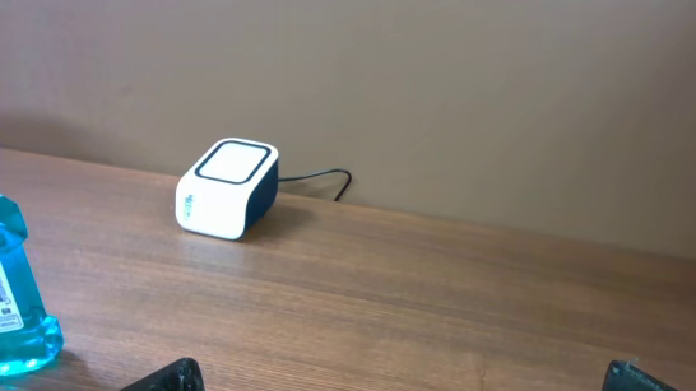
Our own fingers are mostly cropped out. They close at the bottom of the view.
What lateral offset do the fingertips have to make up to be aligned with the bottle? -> Left 26.0 centimeters
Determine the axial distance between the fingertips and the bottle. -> About 15.4 centimeters
